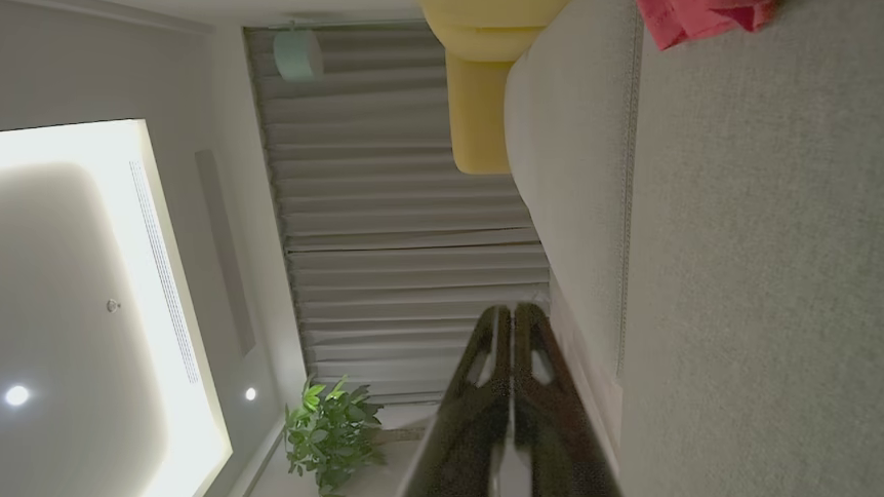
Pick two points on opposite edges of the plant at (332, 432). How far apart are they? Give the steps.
Actual span ≈ 68.7 cm
Edges: (291, 469), (368, 402)
Apparent span = sqrt((368 - 291)^2 + (469 - 402)^2) = 102 px
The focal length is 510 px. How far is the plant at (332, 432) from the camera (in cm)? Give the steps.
Depth = focal length * actual span / apparent span = 510 * 68.7 / 102 = 343.5 cm
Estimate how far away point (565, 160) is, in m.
0.78
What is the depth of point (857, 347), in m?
0.15
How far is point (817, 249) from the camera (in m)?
0.17
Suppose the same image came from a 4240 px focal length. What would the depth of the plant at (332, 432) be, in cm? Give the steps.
Depth = focal length * actual span / apparent span = 4240 * 68.7 / 102 = 2855.8 cm
